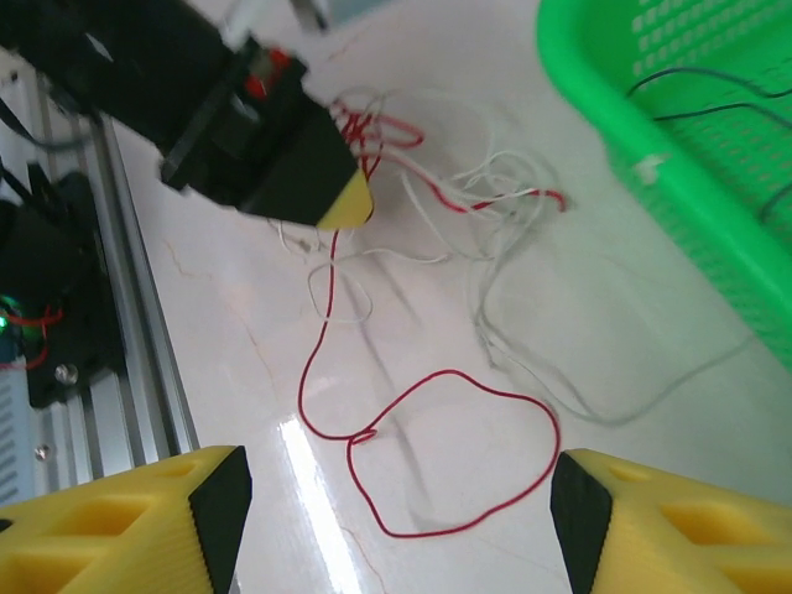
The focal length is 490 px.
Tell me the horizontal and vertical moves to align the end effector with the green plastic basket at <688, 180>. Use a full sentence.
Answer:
The sideways and vertical offset from the gripper's axis to the green plastic basket at <688, 180> is 3.6 in right and 1.4 in up.
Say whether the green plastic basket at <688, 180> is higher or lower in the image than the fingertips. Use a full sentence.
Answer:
The green plastic basket at <688, 180> is higher in the image.
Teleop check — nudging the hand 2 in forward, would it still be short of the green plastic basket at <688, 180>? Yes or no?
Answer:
yes
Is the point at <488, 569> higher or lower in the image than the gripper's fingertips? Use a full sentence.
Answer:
In the image, the point at <488, 569> appears lower than the gripper's fingertips.
